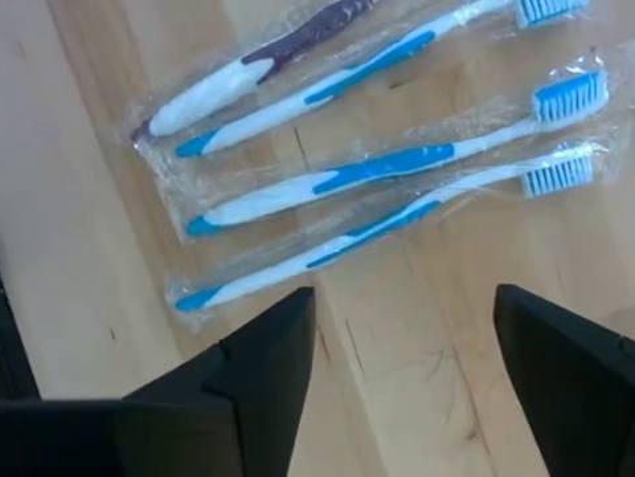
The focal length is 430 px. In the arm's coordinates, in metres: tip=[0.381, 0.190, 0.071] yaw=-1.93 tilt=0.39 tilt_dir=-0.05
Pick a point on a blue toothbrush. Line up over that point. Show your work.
Blue toothbrush: pixel (558, 171)
Spot straight below the gripper: (419, 281)
Error right in the image ≈ 0.056 m
Error up in the image ≈ 0.044 m
Image right, in the arm's axes = (cos(yaw), sin(yaw)) = (cos(-1.93), sin(-1.93)) = (-0.352, -0.936)
Image up, in the arm's axes = (-sin(yaw), cos(yaw)) = (0.936, -0.352)
Move = error right × image right + error up × image up = 0.056 × (-0.352, -0.936) + 0.044 × (0.936, -0.352) = (0.021, -0.068) m
Goal = tip + move = (0.381, 0.190) + (0.021, -0.068) = (0.402, 0.122) m
Length of the move = √(0.021² + (-0.068)²) = 0.071 m
Lined up before moving (within 0.02 m)? 0.071 ≥ 0.02, so no
